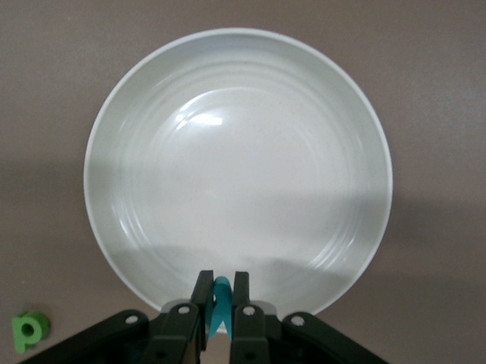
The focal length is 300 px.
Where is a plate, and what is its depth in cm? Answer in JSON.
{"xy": [238, 155], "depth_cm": 20.5}
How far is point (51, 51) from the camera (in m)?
0.206
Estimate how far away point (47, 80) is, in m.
0.209
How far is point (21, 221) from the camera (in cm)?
22.7
